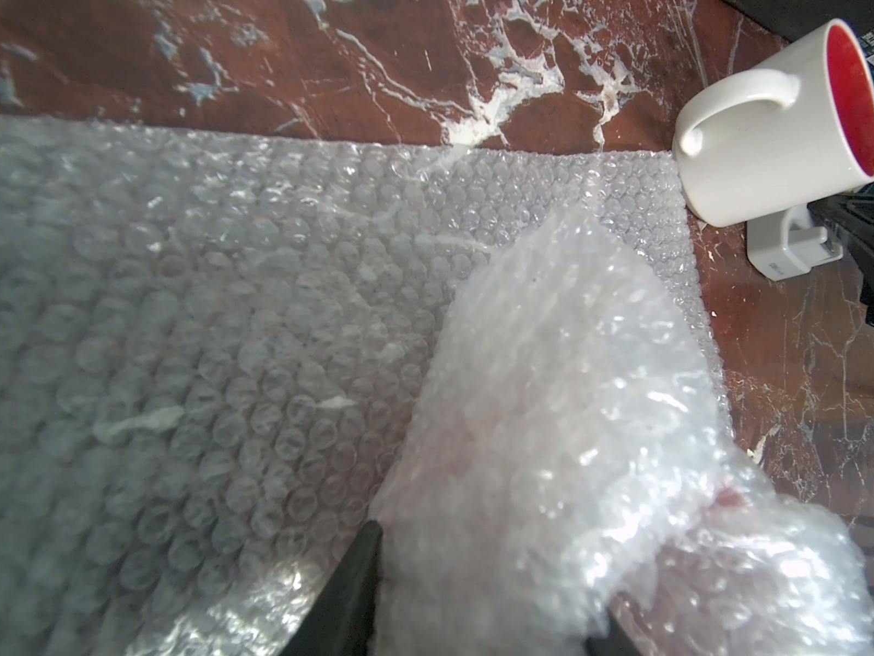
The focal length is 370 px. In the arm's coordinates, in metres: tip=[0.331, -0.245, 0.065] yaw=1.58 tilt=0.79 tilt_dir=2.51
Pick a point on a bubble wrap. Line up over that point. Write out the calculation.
Bubble wrap: pixel (192, 294)
Going straight down, the gripper lands at: (388, 488)
Offset right in the picture ≈ -0.064 m
Offset up in the picture ≈ 0.063 m
Picture right, in the arm's axes = (cos(yaw), sin(yaw)) = (cos(1.58), sin(1.58)) = (-0.009, 1.000)
Picture up, in the arm's axes = (-sin(yaw), cos(yaw)) = (-1.000, -0.009)
Move = offset right * picture right + offset up * picture up = -0.064 * (-0.009, 1.000) + 0.063 * (-1.000, -0.009) = (-0.062, -0.065) m
Goal = tip + move = (0.331, -0.245) + (-0.062, -0.065) = (0.269, -0.310) m
Length of the move = sqrt((-0.062)^2 + (-0.065)^2) = 0.090 m
Lined up to begin with (within 0.02 m)? 0.090 >= 0.02, so no
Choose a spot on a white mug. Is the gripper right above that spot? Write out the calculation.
White mug: pixel (779, 135)
Going straight down, the gripper lands at: (388, 488)
Offset right in the picture ≈ 0.195 m
Offset up in the picture ≈ 0.161 m
Picture right, in the arm's axes = (cos(yaw), sin(yaw)) = (cos(1.58), sin(1.58)) = (-0.009, 1.000)
Picture up, in the arm's axes = (-sin(yaw), cos(yaw)) = (-1.000, -0.009)
Move = offset right * picture right + offset up * picture up = 0.195 * (-0.009, 1.000) + 0.161 * (-1.000, -0.009) = (-0.163, 0.194) m
Goal = tip + move = (0.331, -0.245) + (-0.163, 0.194) = (0.168, -0.051) m
Length of the move = sqrt((-0.163)^2 + 0.194^2) = 0.253 m
Lined up (within 0.02 m)? 0.253 >= 0.02, so no
